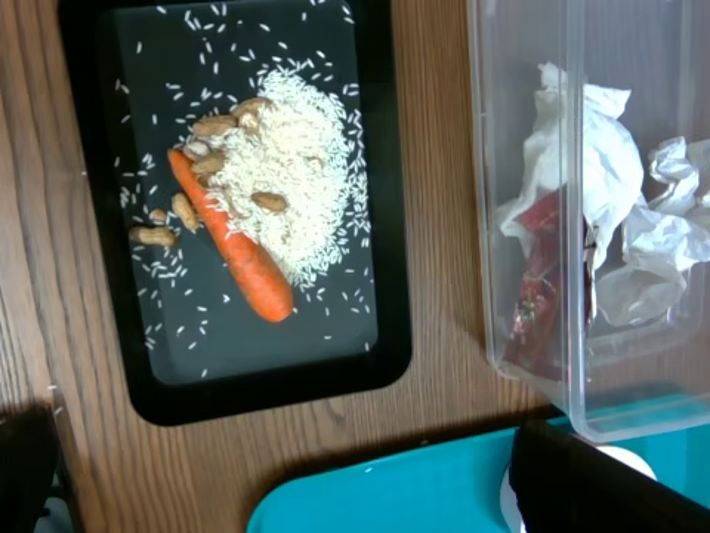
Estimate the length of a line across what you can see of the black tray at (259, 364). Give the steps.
True span ≈ 20.5 cm
Opposite edges: (97, 214), (400, 192)
Span in the image = √((400 − 97)² + (214 − 192)²) = 304 px
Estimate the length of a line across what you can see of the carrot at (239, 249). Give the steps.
True span ≈ 12.9 cm
Opposite edges: (173, 150), (285, 317)
Span in the image = √((285 − 173)² + (317 − 150)²) = 201 px
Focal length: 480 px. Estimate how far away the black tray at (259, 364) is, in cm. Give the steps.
Distance = focal length × true span / span in the image = 480 × 20.5 / 304 = 32.4 cm
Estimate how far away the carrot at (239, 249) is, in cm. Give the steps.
Distance = focal length × true span / span in the image = 480 × 12.9 / 201 = 30.8 cm
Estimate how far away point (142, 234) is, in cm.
31.0
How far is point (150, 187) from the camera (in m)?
0.308
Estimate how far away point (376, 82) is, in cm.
32.2
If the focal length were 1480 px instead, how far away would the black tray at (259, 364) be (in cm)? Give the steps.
Distance = focal length × true span / span in the image = 1480 × 20.5 / 304 = 99.8 cm
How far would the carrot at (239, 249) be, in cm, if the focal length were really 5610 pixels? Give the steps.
Distance = focal length × true span / span in the image = 5610 × 12.9 / 201 = 360.0 cm
